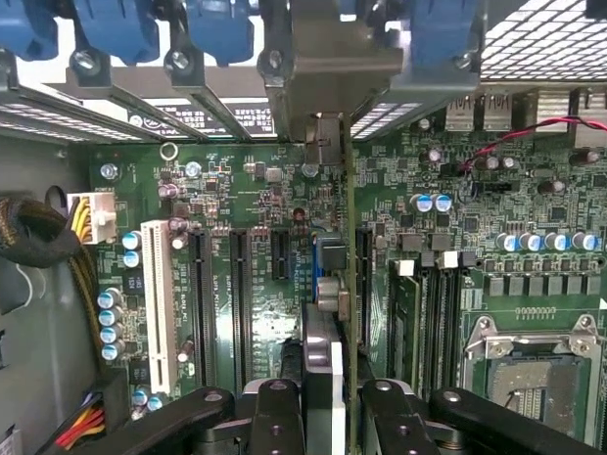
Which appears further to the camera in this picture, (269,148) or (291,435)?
(269,148)

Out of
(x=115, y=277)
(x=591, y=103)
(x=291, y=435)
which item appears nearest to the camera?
(x=291, y=435)

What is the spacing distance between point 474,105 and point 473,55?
11.0 cm

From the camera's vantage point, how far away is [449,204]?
0.19m

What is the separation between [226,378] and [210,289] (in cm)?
4.9

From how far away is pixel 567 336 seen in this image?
203 millimetres

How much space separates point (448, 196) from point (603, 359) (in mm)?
127

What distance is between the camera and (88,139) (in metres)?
0.17

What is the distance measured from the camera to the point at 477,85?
0.09 metres

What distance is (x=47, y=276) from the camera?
0.17 metres

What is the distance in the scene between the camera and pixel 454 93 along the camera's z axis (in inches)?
3.47

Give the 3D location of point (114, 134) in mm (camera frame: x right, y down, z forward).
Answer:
(-79, -39, 160)

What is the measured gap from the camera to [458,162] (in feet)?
0.64

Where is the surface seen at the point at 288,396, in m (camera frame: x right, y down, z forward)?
(-0.004, 0.043, 0.098)

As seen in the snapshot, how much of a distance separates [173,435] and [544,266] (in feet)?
0.65

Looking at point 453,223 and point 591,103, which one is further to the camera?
point 453,223

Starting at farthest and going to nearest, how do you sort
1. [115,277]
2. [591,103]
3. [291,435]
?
[115,277] > [591,103] > [291,435]

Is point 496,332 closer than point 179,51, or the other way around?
point 179,51

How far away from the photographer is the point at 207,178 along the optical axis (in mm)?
193

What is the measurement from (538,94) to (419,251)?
8.8 centimetres

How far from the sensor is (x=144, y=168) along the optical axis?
0.625ft

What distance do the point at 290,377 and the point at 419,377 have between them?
4.56 inches

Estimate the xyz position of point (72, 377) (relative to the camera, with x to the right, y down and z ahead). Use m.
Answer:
(-0.112, 0.073, 0.183)
